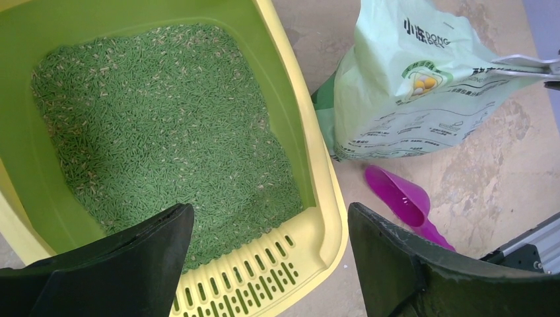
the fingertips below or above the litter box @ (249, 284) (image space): above
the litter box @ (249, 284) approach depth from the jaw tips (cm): 1.7
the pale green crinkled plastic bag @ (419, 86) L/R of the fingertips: right
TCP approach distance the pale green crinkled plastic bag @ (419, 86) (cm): 11.0
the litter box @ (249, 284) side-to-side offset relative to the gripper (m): 0.026 to the left
